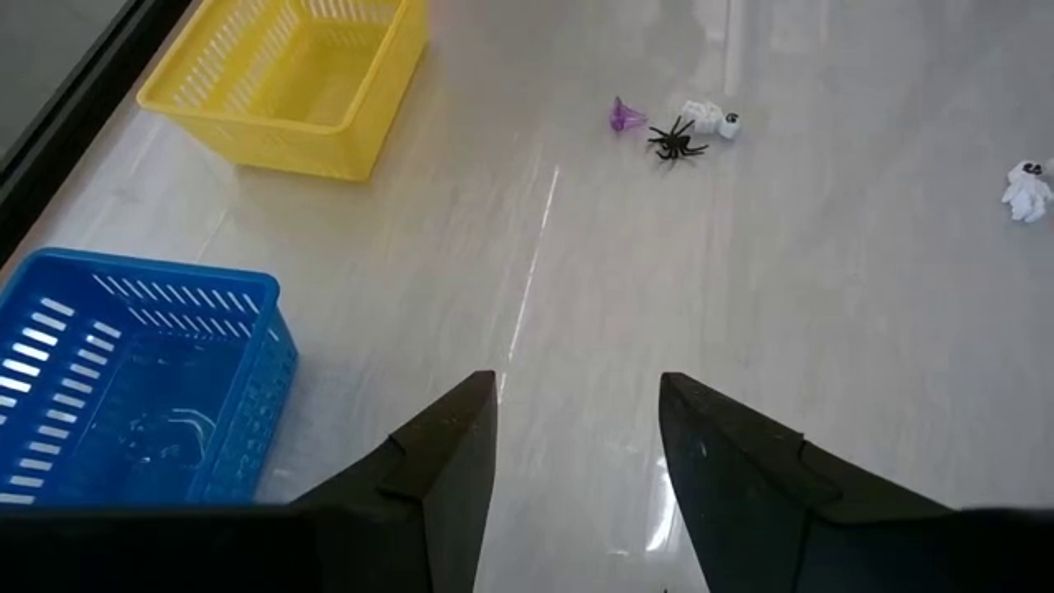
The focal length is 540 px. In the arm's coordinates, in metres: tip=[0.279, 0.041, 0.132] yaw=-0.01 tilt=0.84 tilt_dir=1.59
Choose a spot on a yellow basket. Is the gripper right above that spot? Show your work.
Yellow basket: at (280, 79)
Going straight down, the gripper lands at: (565, 496)
Gap right in the picture ~ -0.177 m
Gap up in the picture ~ 0.249 m
Picture right, in the arm's axes = (cos(yaw), sin(yaw)) = (cos(-0.01), sin(-0.01)) = (1.000, -0.010)
Picture up, in the arm's axes = (-sin(yaw), cos(yaw)) = (0.010, 1.000)
Move = gap right * picture right + gap up * picture up = -0.177 * (1.000, -0.010) + 0.249 * (0.010, 1.000) = (-0.175, 0.251) m
New position = tip + move = (0.279, 0.041) + (-0.175, 0.251) = (0.104, 0.292) m
Distance to move = sqrt((-0.175)**2 + 0.251**2) = 0.306 m
Lined up (within 0.02 m)? 0.306 >= 0.02, so no
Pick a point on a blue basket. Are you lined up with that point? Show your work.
Blue basket: at (149, 354)
Going straight down, the gripper lands at: (565, 496)
Gap right in the picture ~ -0.206 m
Gap up in the picture ~ 0.065 m
Picture right, in the arm's axes = (cos(yaw), sin(yaw)) = (cos(-0.01), sin(-0.01)) = (1.000, -0.010)
Picture up, in the arm's axes = (-sin(yaw), cos(yaw)) = (0.010, 1.000)
Move = gap right * picture right + gap up * picture up = -0.206 * (1.000, -0.010) + 0.065 * (0.010, 1.000) = (-0.205, 0.067) m
New position = tip + move = (0.279, 0.041) + (-0.205, 0.067) = (0.074, 0.108) m
Distance to move = sqrt((-0.205)**2 + 0.067**2) = 0.216 m
Lined up (within 0.02 m)? 0.216 >= 0.02, so no
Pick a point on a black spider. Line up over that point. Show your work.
Black spider: at (671, 140)
Going straight down, the gripper lands at: (565, 496)
Gap right in the picture ~ 0.066 m
Gap up in the picture ~ 0.196 m
Picture right, in the arm's axes = (cos(yaw), sin(yaw)) = (cos(-0.01), sin(-0.01)) = (1.000, -0.010)
Picture up, in the arm's axes = (-sin(yaw), cos(yaw)) = (0.010, 1.000)
Move = gap right * picture right + gap up * picture up = 0.066 * (1.000, -0.010) + 0.196 * (0.010, 1.000) = (0.068, 0.195) m
New position = tip + move = (0.279, 0.041) + (0.068, 0.195) = (0.347, 0.236) m
Distance to move = sqrt(0.068**2 + 0.195**2) = 0.207 m
Lined up to begin with (within 0.02 m)? 0.207 >= 0.02, so no
